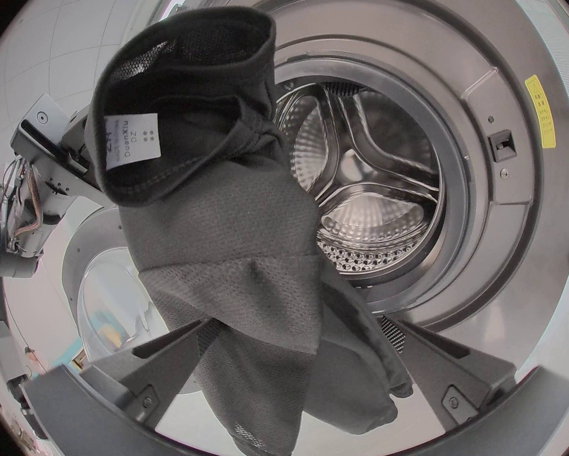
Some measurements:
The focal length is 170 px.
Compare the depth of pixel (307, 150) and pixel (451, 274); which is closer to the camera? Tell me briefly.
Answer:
For pixel (307, 150) versus pixel (451, 274), closer to the camera is pixel (451, 274).
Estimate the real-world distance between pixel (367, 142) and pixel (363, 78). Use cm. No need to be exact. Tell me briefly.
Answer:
The 3D distance between pixel (367, 142) and pixel (363, 78) comes to 30 centimetres.
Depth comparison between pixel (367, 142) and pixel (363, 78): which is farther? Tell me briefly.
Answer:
From the camera's viewpoint, the farther of pixel (367, 142) and pixel (363, 78) is pixel (367, 142).
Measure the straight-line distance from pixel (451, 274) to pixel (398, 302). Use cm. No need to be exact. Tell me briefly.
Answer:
The distance from pixel (451, 274) to pixel (398, 302) is 7 centimetres.
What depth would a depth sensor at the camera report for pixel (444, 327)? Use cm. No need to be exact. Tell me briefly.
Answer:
Measured from the camera, pixel (444, 327) is 15 centimetres away.
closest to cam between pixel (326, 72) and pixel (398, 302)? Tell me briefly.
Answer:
In the comparison between pixel (326, 72) and pixel (398, 302), the closer to the camera is pixel (326, 72).
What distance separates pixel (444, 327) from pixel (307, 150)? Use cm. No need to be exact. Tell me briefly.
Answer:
As the crow flies, pixel (444, 327) to pixel (307, 150) is 48 centimetres.
